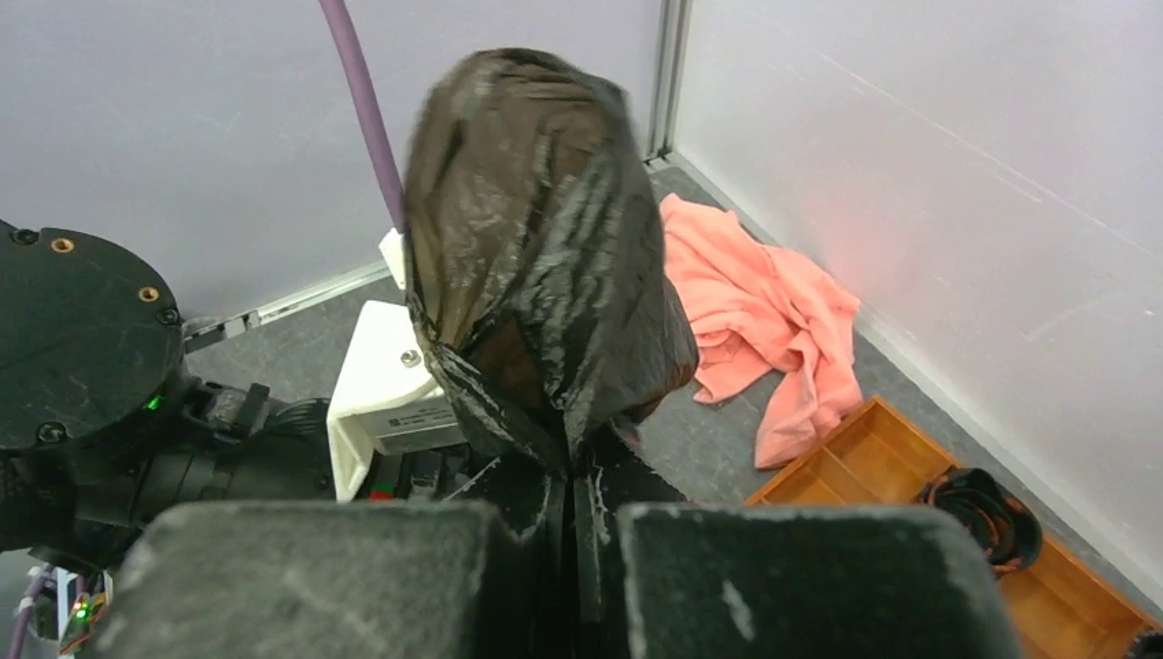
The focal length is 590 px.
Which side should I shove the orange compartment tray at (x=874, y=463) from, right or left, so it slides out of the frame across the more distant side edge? right
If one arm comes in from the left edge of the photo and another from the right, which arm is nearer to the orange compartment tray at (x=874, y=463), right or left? right
